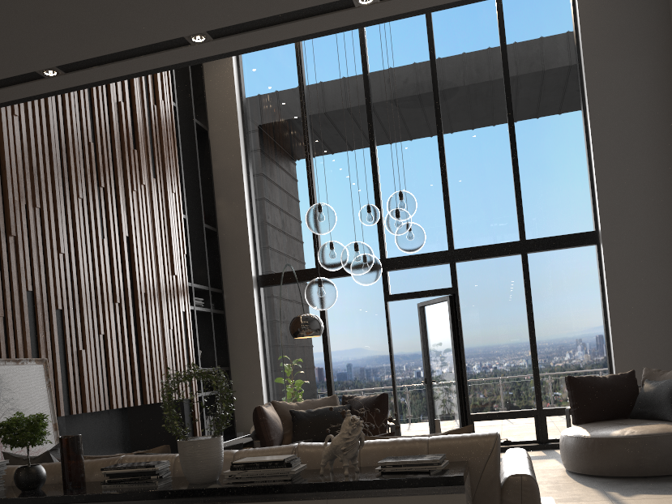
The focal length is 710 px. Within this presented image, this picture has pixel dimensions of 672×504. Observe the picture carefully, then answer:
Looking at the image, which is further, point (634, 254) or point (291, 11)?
point (634, 254)

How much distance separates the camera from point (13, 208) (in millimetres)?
5136

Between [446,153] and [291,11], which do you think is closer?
[291,11]

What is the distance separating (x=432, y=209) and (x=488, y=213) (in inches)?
27.2

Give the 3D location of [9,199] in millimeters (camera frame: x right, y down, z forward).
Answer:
(-2342, -373, 5110)

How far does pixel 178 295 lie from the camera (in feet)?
25.1

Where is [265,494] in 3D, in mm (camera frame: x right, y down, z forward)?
(-303, 1040, 2938)

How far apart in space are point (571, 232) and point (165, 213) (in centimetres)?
479

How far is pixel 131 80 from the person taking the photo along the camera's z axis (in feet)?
24.2

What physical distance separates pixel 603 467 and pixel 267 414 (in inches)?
122

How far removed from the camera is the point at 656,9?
8.66 metres

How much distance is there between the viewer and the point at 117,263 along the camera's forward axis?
6.49 m

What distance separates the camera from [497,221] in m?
8.99

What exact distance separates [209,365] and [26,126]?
13.5ft

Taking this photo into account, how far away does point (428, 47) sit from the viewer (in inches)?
374

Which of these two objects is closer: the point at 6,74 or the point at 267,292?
the point at 6,74

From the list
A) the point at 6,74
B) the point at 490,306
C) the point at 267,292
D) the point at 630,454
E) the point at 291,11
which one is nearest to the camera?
the point at 291,11

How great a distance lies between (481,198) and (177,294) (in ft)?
13.0

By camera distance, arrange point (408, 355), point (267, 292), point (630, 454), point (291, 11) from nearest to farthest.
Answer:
point (291, 11)
point (630, 454)
point (267, 292)
point (408, 355)

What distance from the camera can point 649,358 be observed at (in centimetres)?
811

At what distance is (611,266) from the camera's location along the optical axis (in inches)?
329

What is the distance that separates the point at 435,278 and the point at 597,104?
8.86 feet

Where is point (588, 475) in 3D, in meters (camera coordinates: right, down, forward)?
(2.30, 2.02, 6.32)
